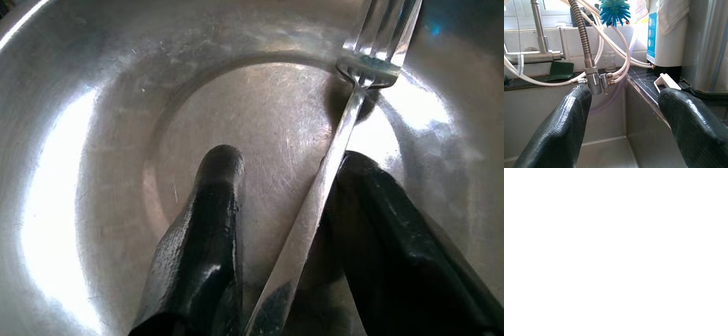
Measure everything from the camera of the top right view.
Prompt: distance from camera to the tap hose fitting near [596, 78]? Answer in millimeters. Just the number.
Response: 254

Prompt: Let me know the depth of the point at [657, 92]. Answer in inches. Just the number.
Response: 11

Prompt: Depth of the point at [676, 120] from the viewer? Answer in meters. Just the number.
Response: 0.08

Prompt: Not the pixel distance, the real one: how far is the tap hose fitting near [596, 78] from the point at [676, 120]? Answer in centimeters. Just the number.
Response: 19

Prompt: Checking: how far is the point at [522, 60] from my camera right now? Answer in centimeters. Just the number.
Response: 31

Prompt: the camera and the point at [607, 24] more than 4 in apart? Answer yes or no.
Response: Yes.

